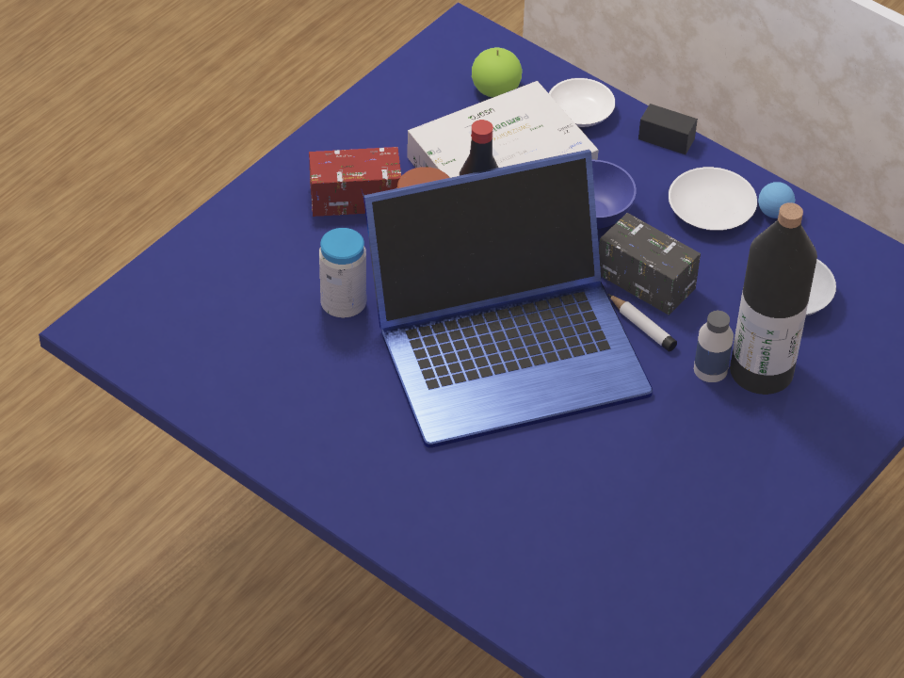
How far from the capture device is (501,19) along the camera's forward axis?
459.4cm

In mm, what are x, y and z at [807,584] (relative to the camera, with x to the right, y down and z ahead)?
(570, 393, 3695)

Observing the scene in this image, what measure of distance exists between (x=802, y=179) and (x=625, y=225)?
556 millimetres

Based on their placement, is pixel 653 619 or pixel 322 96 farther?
pixel 322 96

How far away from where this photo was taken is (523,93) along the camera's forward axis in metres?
3.45

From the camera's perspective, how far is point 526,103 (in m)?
3.44

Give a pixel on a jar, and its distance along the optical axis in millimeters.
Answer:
(343, 272), 3147 millimeters

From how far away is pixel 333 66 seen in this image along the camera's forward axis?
176.84 inches

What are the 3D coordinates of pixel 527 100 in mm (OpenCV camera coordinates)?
(113, -357, 3444)

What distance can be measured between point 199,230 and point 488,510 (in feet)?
2.13

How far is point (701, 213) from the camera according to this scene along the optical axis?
11.050 feet

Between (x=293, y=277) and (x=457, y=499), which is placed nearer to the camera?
(x=457, y=499)

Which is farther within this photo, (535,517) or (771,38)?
(771,38)

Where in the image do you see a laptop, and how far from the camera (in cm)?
[498, 299], 322.9 cm

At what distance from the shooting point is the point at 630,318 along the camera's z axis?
10.561 ft

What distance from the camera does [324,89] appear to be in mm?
4446

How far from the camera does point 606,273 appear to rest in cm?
327.2

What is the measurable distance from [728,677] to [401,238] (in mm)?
932

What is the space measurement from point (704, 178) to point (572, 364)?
423 mm
